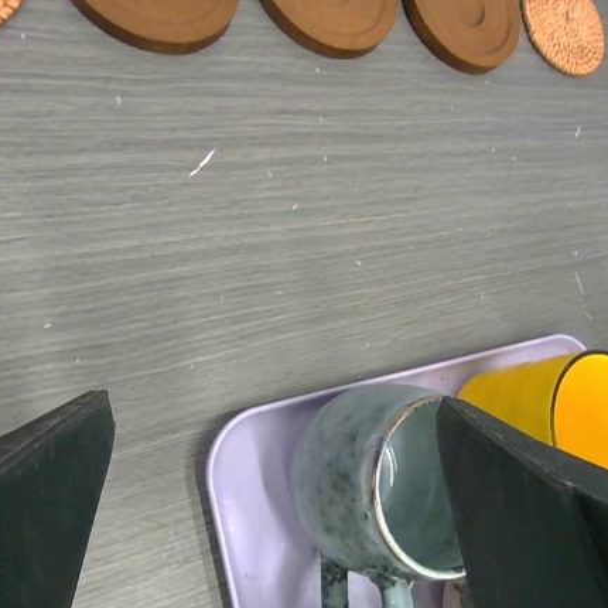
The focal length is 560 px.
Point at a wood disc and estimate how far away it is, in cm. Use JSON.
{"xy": [170, 27], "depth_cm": 31.4}
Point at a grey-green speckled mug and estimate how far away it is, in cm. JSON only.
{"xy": [368, 484], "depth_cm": 23.0}
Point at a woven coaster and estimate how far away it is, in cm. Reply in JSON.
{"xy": [566, 28], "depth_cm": 47.6}
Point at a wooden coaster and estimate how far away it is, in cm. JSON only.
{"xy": [471, 34], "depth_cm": 42.0}
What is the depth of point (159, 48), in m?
0.315
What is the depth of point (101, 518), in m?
0.266
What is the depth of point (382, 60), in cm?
39.0
